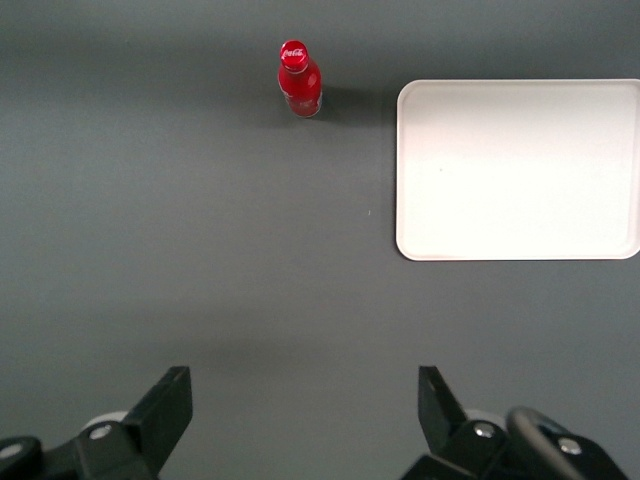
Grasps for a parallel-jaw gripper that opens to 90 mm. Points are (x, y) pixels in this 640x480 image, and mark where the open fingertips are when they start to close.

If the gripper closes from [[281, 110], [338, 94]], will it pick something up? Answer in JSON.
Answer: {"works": false, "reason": "misses"}

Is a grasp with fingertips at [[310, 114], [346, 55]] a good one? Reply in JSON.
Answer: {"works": false, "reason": "misses"}

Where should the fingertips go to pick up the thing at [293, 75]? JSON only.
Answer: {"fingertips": [[272, 76], [319, 67]]}

